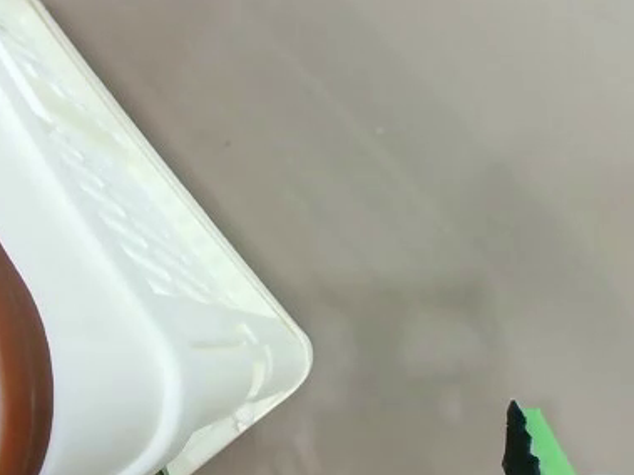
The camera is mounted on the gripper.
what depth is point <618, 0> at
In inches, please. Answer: 10.1 inches
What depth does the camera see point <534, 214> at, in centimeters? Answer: 24.1 centimeters
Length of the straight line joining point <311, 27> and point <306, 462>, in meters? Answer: 0.192 meters
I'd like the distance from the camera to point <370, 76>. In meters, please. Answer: 0.261 meters
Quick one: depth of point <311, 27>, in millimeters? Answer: 269 millimeters
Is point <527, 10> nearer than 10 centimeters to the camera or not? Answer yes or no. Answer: no
